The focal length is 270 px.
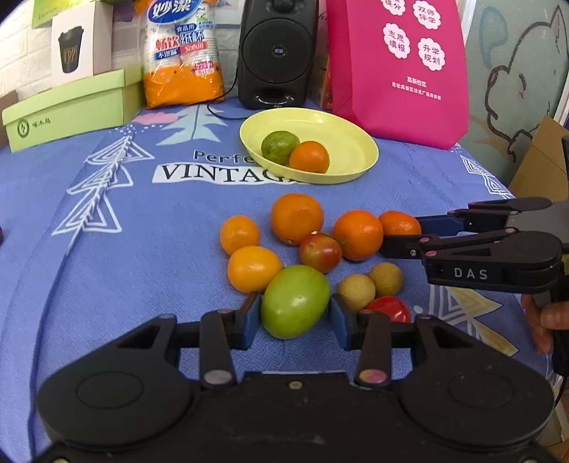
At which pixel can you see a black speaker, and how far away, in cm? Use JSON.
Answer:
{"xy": [277, 53], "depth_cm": 36.1}

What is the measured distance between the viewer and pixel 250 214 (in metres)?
0.236

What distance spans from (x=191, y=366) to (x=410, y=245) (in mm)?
164

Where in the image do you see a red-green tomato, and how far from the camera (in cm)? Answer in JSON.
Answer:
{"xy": [320, 252], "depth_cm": 18.5}

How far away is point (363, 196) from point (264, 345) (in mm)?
199

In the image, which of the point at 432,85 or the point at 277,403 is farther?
the point at 432,85

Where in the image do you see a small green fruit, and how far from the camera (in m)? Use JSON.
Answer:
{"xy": [279, 147], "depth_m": 0.282}

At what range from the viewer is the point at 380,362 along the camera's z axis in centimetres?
6.5

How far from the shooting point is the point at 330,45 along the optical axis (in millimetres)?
378

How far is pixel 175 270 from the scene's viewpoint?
0.176 m

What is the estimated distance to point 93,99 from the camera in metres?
0.283

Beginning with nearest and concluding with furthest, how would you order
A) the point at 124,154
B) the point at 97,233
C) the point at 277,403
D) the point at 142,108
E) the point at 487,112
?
the point at 277,403 < the point at 97,233 < the point at 124,154 < the point at 142,108 < the point at 487,112

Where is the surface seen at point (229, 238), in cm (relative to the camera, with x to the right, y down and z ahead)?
(-4.6, 0.3, 18.5)

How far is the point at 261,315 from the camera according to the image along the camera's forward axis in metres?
0.139

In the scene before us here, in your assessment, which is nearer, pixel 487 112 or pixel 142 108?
pixel 142 108

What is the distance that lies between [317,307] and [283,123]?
325mm

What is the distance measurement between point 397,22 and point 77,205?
56.1 cm

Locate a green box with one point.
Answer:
(71, 107)

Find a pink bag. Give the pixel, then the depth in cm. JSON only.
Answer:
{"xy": [398, 64], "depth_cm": 36.8}

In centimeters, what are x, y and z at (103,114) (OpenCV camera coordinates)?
(-30.2, -19.0, 30.5)

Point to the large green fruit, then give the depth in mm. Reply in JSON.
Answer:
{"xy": [295, 301], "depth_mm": 133}

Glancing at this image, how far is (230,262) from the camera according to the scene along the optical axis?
0.556 ft

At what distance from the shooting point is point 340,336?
10.8cm
